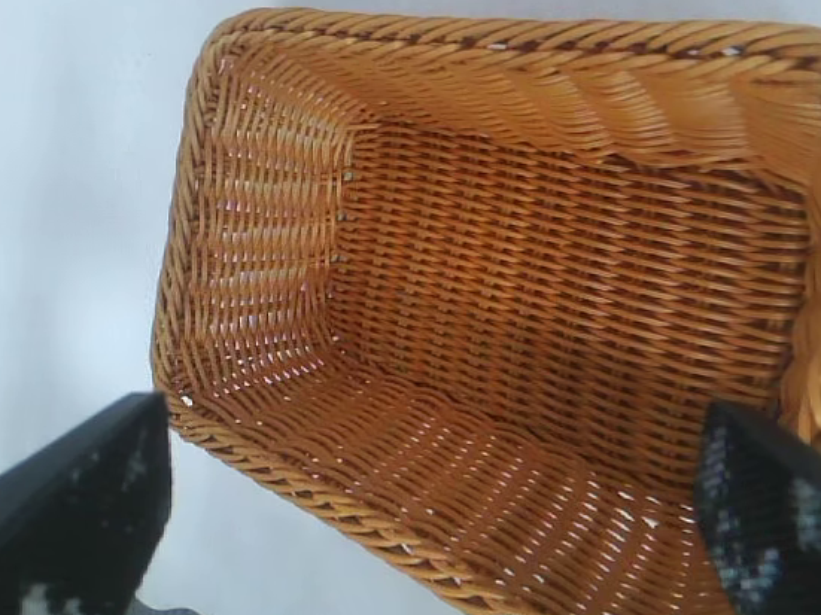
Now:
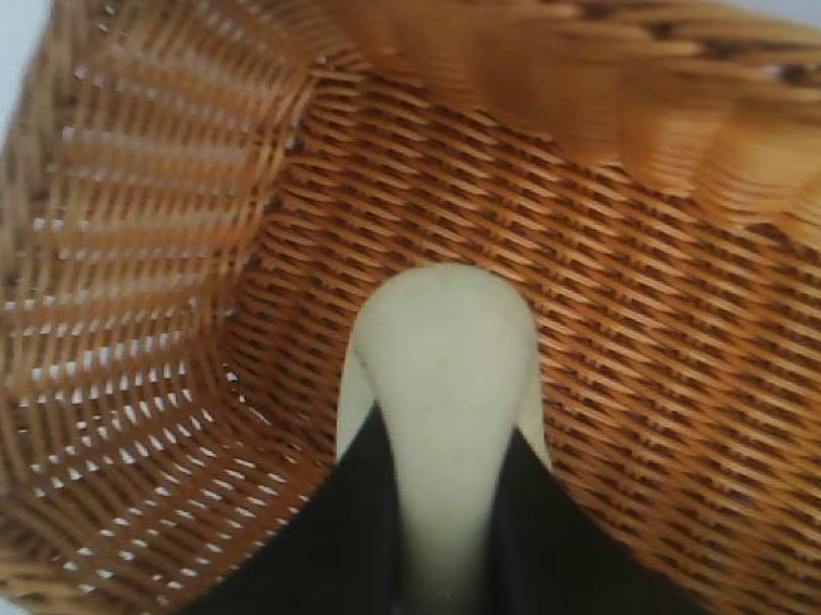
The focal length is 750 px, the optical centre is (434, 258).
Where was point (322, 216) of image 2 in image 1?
[368, 218]
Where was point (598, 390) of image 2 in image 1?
[538, 296]
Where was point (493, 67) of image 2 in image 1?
[415, 96]
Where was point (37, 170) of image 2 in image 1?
[190, 203]
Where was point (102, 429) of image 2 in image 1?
[253, 365]
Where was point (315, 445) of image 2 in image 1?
[383, 371]
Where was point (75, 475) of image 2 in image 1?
[236, 388]
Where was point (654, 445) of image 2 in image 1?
[576, 326]
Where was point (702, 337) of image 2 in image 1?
[593, 243]
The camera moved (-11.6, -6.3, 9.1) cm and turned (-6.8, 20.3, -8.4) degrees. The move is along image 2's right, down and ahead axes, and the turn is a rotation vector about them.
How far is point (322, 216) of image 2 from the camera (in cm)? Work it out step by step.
Same point in image 1: (368, 218)
Lens distortion: small
Without the rotation = (368, 218) rotated by (6.8, -20.3, 8.4) degrees = (91, 87)
Parallax in x = 91 − 322 = -231 px
Pixels from centre = 91 − 434 = -343 px
Depth = (focal length × move right − pixels from centre × move ahead) ÷ parallax = (750 × (-11.6) − (-343) × 9.1) ÷ (-231) = (-8700 − (-3121.3)) ÷ (-231) = -5578.7 ÷ (-231) = 24.2 cm
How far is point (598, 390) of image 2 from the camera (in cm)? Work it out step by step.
Same point in image 1: (538, 296)
Lens distortion: small
Without the rotation = (538, 296) rotated by (6.8, -20.3, 8.4) degrees = (270, 201)
Parallax in x = 270 − 598 = -328 px
Pixels from centre = 270 − 434 = -164 px
Depth = (focal length × move right − pixels from centre × move ahead) ÷ parallax = (750 × (-11.6) − (-164) × 9.1) ÷ (-328) = (-8700 − (-1492.4)) ÷ (-328) = -7207.6 ÷ (-328) = 22.0 cm
